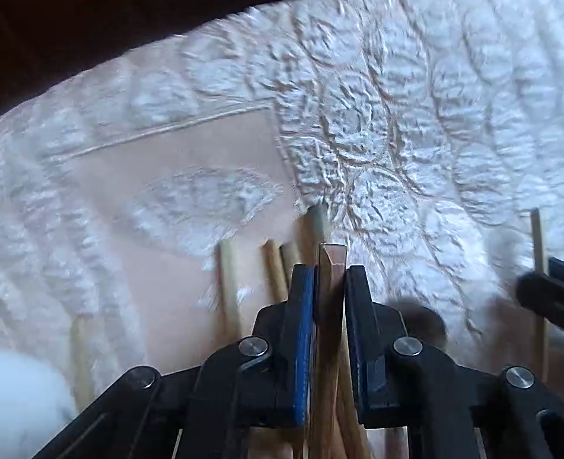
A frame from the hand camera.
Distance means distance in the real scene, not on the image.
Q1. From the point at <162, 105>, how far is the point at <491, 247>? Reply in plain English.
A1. I get 16.9 cm.

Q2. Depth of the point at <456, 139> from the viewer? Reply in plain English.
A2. I'd estimate 16.2 cm.

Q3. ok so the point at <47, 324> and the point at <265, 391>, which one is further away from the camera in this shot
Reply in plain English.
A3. It's the point at <47, 324>.

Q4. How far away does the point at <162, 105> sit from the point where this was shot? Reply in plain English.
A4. The point at <162, 105> sits about 14.9 cm away.

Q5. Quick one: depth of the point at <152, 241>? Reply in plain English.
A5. Its depth is about 16.5 cm.

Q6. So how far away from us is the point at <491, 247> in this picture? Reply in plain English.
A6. That's 15.9 cm.

